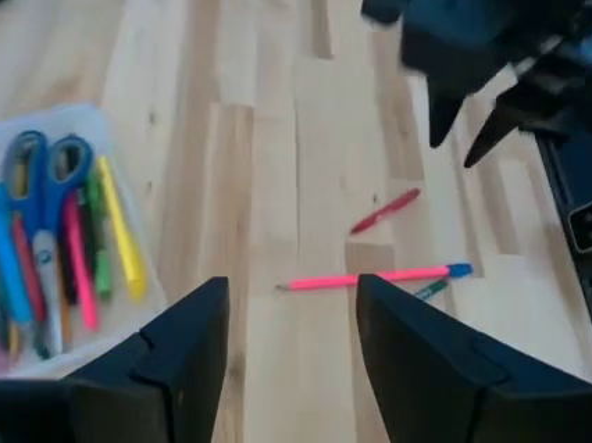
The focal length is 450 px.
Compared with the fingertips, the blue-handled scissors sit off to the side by 18 cm left.
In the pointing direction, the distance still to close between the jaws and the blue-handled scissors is 28 cm.
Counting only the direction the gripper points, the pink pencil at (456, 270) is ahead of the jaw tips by 28 cm.
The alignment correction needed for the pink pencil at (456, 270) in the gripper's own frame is 17 cm right and 13 cm down.
